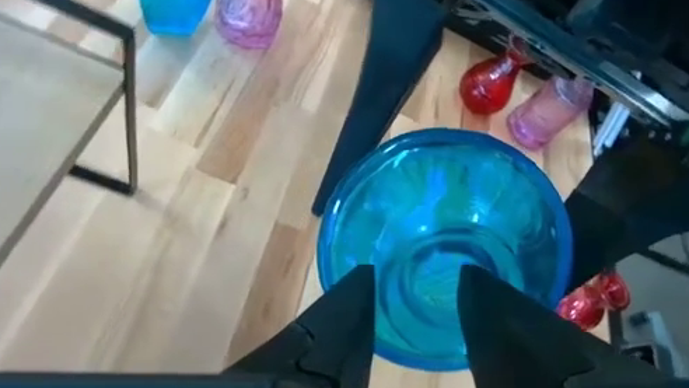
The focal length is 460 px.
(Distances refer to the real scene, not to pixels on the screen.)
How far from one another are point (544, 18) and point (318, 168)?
35.3cm

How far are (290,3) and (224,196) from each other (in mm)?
283

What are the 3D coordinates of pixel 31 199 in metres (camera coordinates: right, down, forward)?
(-0.145, 0.003, 0.222)

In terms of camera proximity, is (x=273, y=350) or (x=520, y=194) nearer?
(x=273, y=350)

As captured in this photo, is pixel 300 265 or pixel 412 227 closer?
pixel 412 227

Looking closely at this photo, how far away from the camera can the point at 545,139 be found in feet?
1.93

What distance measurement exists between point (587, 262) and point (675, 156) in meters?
0.04

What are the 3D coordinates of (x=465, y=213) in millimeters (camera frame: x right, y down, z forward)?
(32, 5, 118)

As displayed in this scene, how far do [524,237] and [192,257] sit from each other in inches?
12.49

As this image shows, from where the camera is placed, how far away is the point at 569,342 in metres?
0.07

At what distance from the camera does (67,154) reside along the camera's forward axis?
0.780 feet

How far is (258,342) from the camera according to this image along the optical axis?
1.205 feet

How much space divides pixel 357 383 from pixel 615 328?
551mm

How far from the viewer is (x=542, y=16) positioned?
0.12 meters

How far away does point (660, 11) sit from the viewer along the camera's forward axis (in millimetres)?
102

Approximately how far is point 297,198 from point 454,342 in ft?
1.09

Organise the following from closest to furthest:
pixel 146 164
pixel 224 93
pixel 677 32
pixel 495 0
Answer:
pixel 677 32 → pixel 495 0 → pixel 146 164 → pixel 224 93

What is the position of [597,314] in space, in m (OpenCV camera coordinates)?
(0.236, 0.113, 0.401)

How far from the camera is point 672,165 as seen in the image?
0.12 meters

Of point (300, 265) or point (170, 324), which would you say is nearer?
point (170, 324)

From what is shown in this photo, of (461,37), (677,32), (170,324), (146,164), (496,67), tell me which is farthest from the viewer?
(461,37)

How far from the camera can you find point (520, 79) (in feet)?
2.21

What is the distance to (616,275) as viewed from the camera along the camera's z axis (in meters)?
0.39
